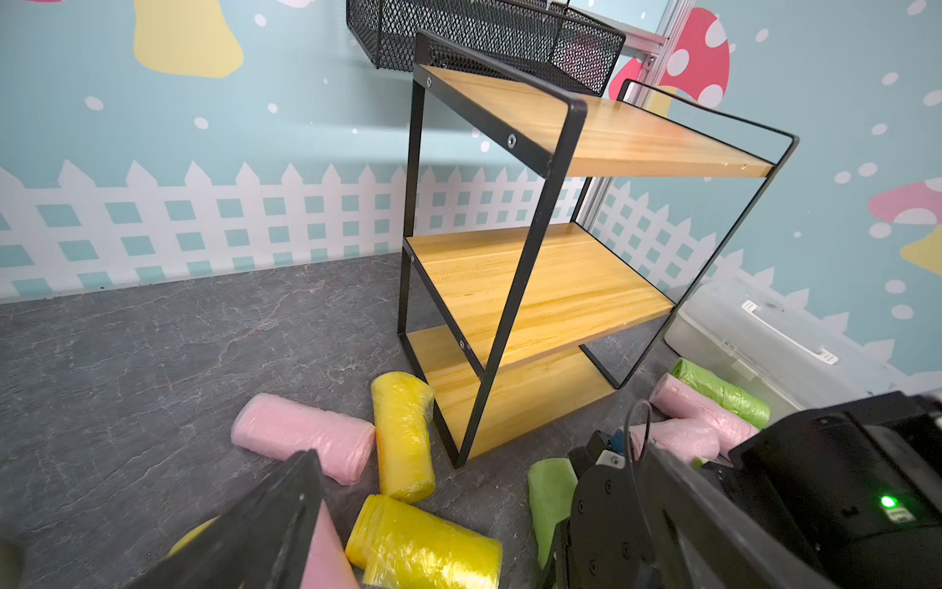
Query: Looking down the gripper's axis, how far ahead of the tips is the pink roll at <279, 426>?
Result: 17.9cm.
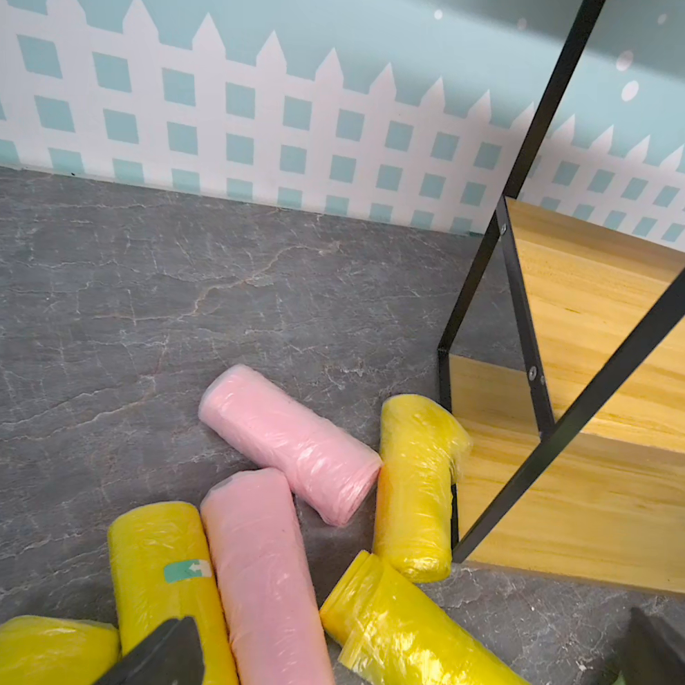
Query: Looking down the gripper's axis, how far ahead of the tips is the glossy yellow roll at <157, 535>?
Result: 14.2cm.
